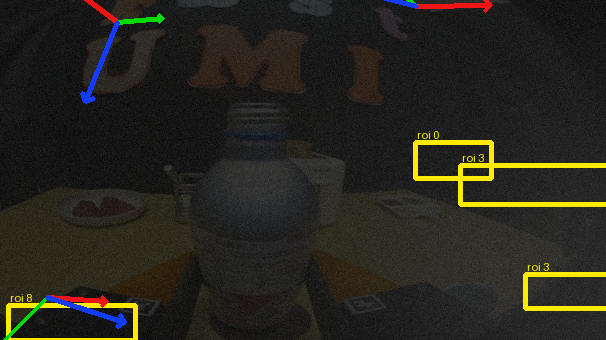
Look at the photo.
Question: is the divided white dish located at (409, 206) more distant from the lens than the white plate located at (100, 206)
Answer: Yes

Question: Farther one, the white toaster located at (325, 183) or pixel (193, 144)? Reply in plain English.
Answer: Pixel (193, 144) is the farther one.

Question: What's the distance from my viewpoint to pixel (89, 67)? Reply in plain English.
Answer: 51.2 centimeters or so.

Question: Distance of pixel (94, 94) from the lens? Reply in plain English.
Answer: Its depth is about 54.5 centimeters.

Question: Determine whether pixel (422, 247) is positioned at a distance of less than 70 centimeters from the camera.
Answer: Yes

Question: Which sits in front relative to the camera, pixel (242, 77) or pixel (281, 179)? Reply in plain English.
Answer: Pixel (281, 179) is the nearer one.

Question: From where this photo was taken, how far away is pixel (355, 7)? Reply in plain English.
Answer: The depth is 74.7 centimeters.

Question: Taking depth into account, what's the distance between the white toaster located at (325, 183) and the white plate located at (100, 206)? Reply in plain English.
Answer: Straight line: 47.7 centimeters.

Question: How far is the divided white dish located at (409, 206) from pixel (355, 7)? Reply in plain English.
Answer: That's roughly 85.7 centimeters.

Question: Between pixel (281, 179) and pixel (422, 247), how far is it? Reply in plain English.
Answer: About 40.4 centimeters apart.

